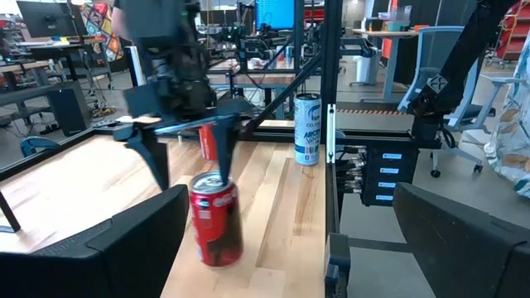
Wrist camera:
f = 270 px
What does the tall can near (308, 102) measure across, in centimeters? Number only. 5.4
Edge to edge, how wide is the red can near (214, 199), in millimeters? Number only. 59
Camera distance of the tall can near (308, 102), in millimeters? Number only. 561
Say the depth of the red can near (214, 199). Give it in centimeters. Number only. 32.5
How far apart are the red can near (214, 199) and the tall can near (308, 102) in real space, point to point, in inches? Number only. 12.7
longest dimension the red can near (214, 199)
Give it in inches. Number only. 5.0
